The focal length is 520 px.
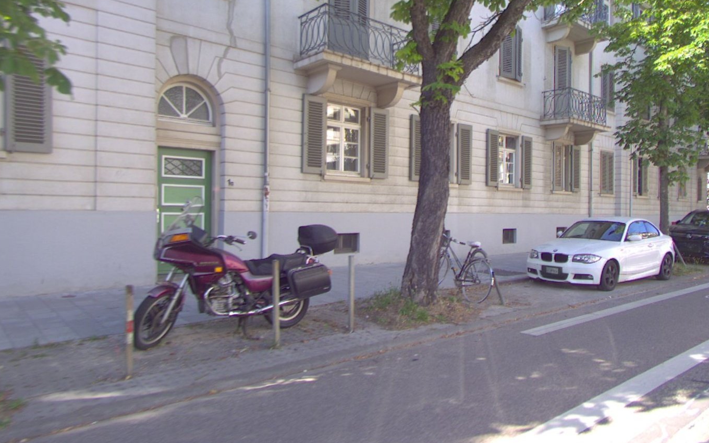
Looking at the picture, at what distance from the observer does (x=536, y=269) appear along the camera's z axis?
1041 centimetres

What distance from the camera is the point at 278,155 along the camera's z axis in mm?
10901

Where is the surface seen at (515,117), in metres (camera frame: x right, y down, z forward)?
(5.16, -3.23, 16.28)

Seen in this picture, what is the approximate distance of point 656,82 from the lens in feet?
43.7

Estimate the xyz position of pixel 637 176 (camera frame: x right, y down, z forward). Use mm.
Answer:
(12110, -1834, 21538)

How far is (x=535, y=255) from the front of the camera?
419 inches

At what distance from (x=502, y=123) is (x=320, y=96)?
7.01 meters

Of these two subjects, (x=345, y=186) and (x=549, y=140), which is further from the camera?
(x=549, y=140)

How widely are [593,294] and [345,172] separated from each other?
5939mm

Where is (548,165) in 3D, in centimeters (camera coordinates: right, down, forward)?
(675, -185, 1762)

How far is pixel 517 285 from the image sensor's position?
33.4 feet

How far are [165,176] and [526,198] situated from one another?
454 inches

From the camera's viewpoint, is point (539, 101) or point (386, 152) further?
point (539, 101)

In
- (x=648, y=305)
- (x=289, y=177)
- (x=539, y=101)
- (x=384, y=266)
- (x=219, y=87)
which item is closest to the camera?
(x=648, y=305)

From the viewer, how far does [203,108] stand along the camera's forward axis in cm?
1089

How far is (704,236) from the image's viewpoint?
1464cm

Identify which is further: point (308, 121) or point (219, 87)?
point (308, 121)

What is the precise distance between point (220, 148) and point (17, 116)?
3.39 m

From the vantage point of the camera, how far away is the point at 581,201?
19103 mm

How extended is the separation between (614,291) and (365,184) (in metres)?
5.83

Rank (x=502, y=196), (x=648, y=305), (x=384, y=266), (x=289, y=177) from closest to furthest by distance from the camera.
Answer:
(x=648, y=305) → (x=289, y=177) → (x=384, y=266) → (x=502, y=196)

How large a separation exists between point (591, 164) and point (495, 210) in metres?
6.45

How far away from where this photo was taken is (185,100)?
1164 centimetres
